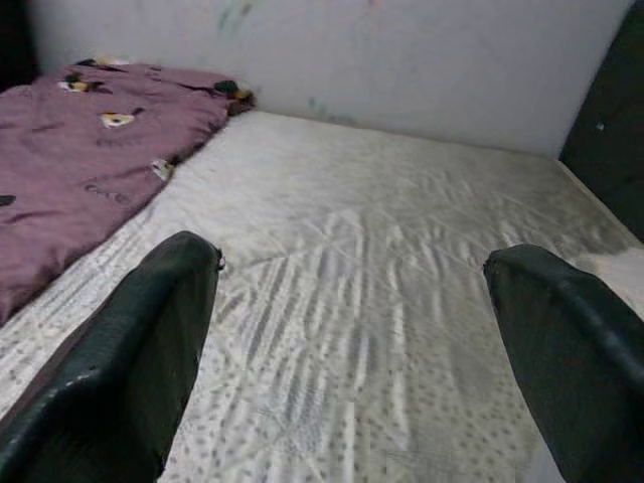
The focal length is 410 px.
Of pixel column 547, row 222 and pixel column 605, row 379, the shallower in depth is pixel column 605, row 379.
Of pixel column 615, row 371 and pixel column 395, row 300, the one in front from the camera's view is pixel column 615, row 371.
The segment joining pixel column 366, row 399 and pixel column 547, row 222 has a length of 68.9 cm.
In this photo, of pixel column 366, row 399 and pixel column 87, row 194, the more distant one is pixel column 87, row 194.
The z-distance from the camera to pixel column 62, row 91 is 119.0 cm.
